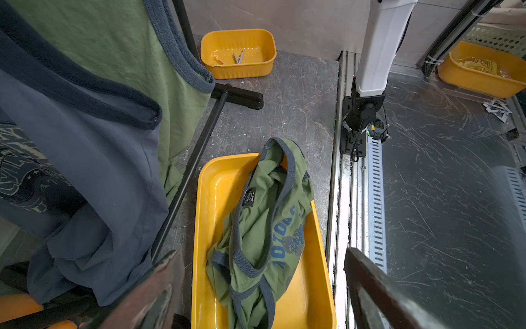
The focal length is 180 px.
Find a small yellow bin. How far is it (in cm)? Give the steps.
Pixel: (238, 71)
Opposite edges: (237, 29), (240, 78)
Apparent span = √((240 − 237)² + (78 − 29)²) = 49 px
Physical span ≈ 17.8 cm
Depth = focal length × physical span ÷ apparent span = 180 × 17.8 ÷ 49 = 65.4 cm
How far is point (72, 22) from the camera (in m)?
0.18
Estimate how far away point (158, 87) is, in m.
0.24
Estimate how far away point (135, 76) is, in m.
0.23
